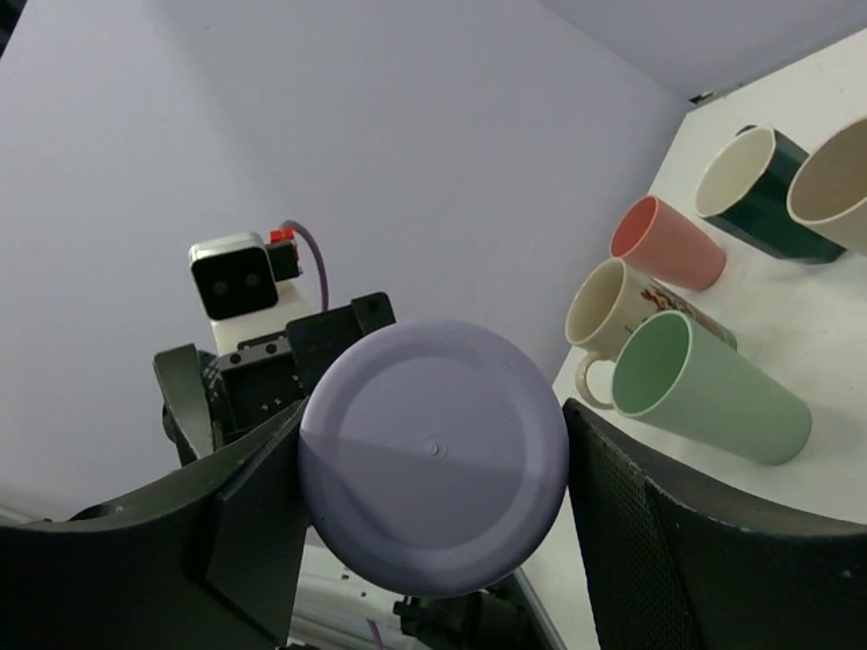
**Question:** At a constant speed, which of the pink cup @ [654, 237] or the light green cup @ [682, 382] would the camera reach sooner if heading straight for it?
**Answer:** the light green cup

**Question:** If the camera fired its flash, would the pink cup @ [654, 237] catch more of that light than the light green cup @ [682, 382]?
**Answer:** no

